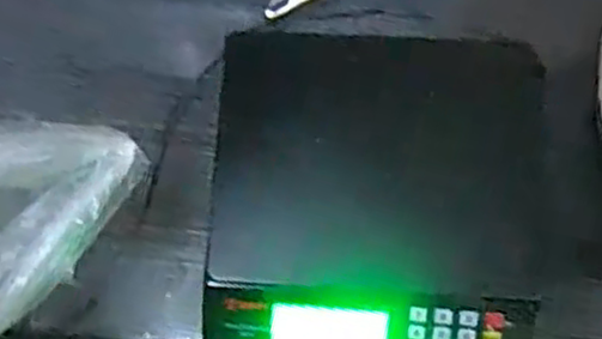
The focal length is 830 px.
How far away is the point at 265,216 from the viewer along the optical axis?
576 millimetres

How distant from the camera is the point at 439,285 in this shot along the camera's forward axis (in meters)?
0.581

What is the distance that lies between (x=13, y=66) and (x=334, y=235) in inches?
11.26

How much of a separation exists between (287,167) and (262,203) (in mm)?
31

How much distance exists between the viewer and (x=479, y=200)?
1.942 feet

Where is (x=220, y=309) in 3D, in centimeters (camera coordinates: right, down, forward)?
(-5.4, 9.3, 55.4)

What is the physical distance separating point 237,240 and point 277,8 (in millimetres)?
188

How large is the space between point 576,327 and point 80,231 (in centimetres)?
33.5

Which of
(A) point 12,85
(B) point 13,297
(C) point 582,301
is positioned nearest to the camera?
(B) point 13,297

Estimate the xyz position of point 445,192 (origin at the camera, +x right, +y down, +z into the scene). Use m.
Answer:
(0.103, 0.016, 0.595)

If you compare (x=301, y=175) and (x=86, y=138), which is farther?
(x=301, y=175)

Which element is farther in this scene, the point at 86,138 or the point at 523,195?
the point at 523,195

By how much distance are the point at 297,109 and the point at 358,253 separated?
0.110 meters

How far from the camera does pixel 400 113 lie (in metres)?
0.598

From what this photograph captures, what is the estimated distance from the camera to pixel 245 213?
57.2 cm

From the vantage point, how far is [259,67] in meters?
0.576

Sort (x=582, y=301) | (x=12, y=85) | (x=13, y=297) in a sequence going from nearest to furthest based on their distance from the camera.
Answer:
(x=13, y=297) < (x=582, y=301) < (x=12, y=85)

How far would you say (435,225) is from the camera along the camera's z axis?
1.943ft

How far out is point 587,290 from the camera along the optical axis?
22.13 inches

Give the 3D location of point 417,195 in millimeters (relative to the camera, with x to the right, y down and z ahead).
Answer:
(83, 19, 596)

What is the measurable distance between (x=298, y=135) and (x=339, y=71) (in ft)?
0.180

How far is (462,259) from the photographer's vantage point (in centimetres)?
58.6

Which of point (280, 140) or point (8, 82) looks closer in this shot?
point (280, 140)
